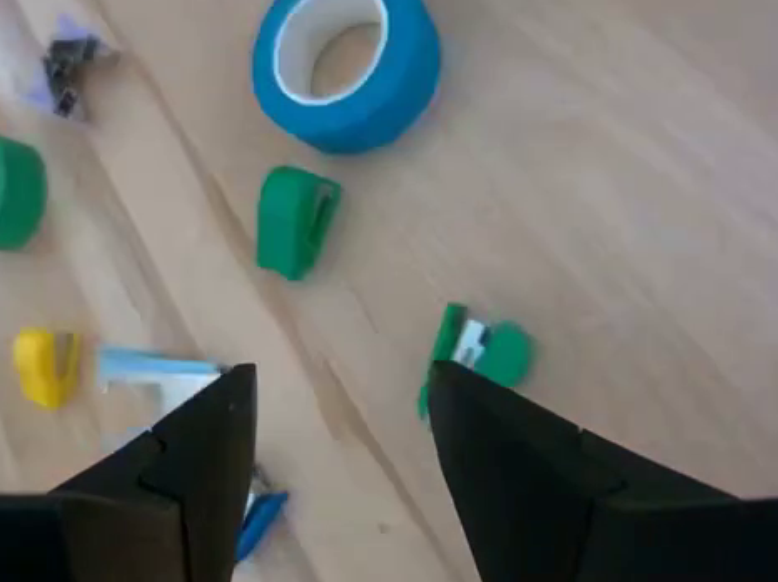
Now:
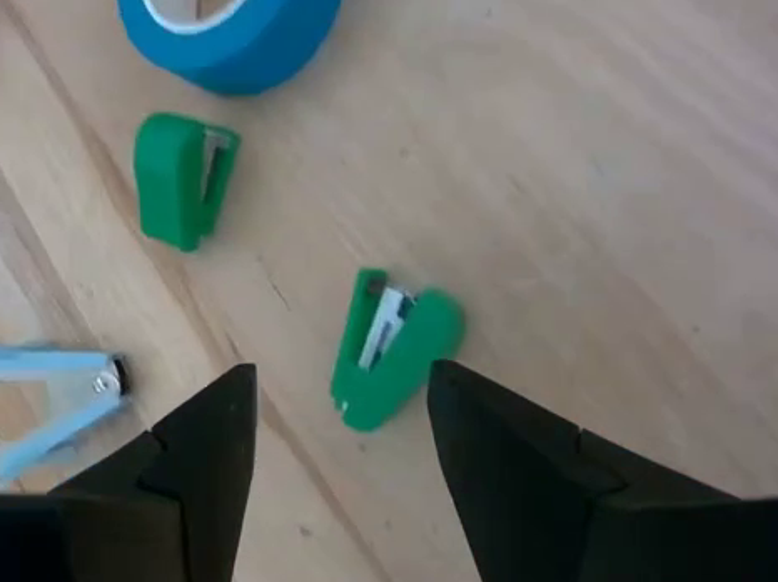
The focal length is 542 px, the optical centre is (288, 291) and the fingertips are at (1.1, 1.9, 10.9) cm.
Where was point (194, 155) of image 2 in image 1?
[308, 202]
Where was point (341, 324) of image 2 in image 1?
[429, 348]
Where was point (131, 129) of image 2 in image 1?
[254, 177]
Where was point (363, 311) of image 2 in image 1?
[448, 337]
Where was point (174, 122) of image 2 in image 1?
[296, 174]
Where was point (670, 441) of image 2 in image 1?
[713, 461]
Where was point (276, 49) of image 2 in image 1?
[384, 120]
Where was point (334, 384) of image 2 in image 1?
[420, 399]
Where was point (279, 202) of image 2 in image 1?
[375, 244]
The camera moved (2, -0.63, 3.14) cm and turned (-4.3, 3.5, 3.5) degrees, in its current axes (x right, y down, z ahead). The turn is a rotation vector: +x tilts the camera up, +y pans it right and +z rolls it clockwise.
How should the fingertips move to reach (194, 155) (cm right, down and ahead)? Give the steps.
In image 1: (308, 202)
Lens distortion: small
Corrected for the turn = (308, 202) rotated by (4.3, -3.5, -3.5) degrees = (268, 160)
Parallax in x = 268 - 194 = 74 px
Pixels from centre = 268 - 288 = -20 px
Depth = (focal length · move right - pixels from centre · move ahead) / parallax = (542 · 2 - (-20) · 3.14) / 74 = (1084 - (-62.8)) / 74 = 1146.8 / 74 = 15.5 cm
Right of the camera = (x - centre x) · depth / focal length = (194 - 288) · 15.5 / 542 = -2.7 cm
Down from the camera = (y - centre y) · depth / focal length = (155 - 291) · 15.5 / 542 = -3.9 cm
Offset = (right, down, depth) - fingertips = (-2.7, -3.9, 15.5) - (1.1, 1.9, 10.9) = (-3.8, -5.8, 4.6) cm
Is that point where the fingertips would close? no
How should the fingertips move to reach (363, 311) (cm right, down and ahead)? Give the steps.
In image 1: (448, 337)
Lens distortion: small
Corrected for the turn = (448, 337) rotated by (4.3, -3.5, -3.5) degrees = (413, 287)
Parallax in x = 413 - 363 = 50 px
Pixels from centre = 413 - 288 = 125 px
Depth = (focal length · move right - pixels from centre · move ahead) / parallax = (542 · 2 - 125 · 3.14) / 50 = (1084 - 392.5) / 50 = 691.5 / 50 = 13.8 cm
Right of the camera = (x - centre x) · depth / focal length = (363 - 288) · 13.8 / 542 = 1.9 cm
Down from the camera = (y - centre y) · depth / focal length = (311 - 291) · 13.8 / 542 = 0.5 cm
Offset = (right, down, depth) - fingertips = (1.9, 0.5, 13.8) - (1.1, 1.9, 10.9) = (0.8, -1.4, 2.9) cm
Is that point where the fingertips would close? no
